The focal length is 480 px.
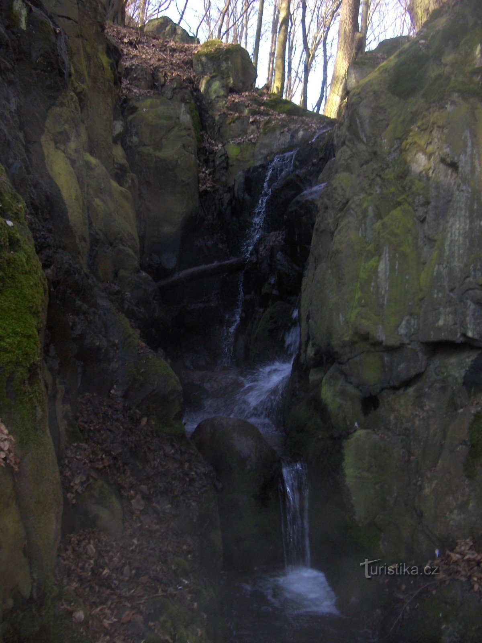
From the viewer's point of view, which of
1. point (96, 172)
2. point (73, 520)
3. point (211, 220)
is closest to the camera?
point (73, 520)

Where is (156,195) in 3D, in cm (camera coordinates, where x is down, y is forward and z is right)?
(-362, 1371, -243)

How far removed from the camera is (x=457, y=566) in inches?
214

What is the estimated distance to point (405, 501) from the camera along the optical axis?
631 centimetres

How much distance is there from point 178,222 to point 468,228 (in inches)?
363

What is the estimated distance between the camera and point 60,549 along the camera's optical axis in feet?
13.6

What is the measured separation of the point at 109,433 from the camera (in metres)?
5.96

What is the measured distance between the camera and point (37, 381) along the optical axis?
3996 mm

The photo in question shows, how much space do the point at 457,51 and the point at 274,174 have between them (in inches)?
314

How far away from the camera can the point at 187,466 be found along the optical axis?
655 cm

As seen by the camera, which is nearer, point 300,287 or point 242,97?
point 300,287

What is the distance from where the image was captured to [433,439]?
245 inches

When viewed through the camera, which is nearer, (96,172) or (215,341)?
(96,172)

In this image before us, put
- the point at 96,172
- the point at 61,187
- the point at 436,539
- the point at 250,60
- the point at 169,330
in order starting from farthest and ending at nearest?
the point at 250,60 → the point at 169,330 → the point at 96,172 → the point at 61,187 → the point at 436,539

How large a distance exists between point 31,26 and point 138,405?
234 inches

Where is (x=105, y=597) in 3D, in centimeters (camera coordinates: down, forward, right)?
(238, 412, -117)

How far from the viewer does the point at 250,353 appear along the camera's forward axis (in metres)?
12.5

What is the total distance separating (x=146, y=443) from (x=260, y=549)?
2291 mm

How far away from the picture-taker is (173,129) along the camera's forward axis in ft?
46.8

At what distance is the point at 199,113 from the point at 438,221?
12174mm

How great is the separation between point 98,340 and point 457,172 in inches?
211

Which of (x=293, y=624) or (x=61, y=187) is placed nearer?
(x=293, y=624)

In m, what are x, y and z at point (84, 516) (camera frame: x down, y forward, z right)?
(1.92, 4.70, -1.54)
